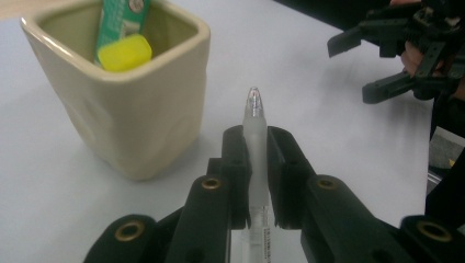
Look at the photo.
Longest visible extent of the yellow cap? Roughly is fine. Tell me briefly.
I'd put the yellow cap at 24 mm.

What's the range from the camera to the yellow cap? Roughly is fine. Tell me briefly.
111 mm or so.

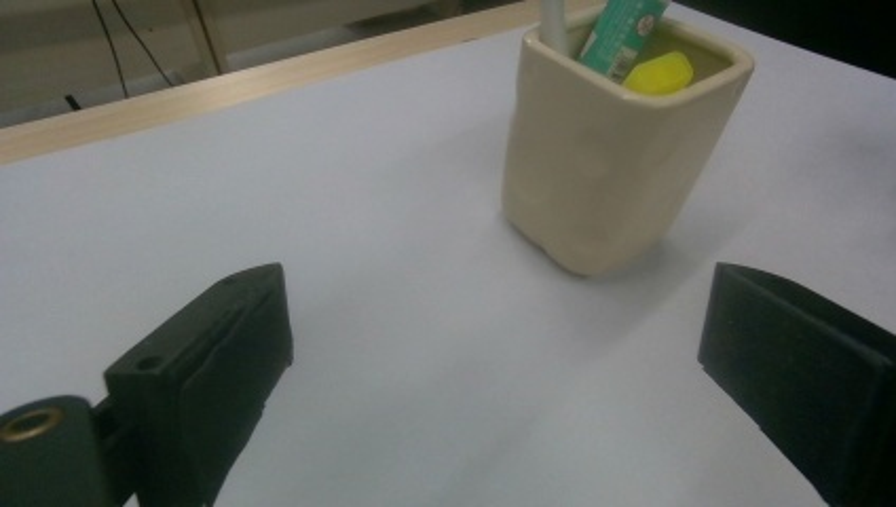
What's the range from the camera to the yellow cap? Roughly is fine. Tell me briefly.
171 mm or so.

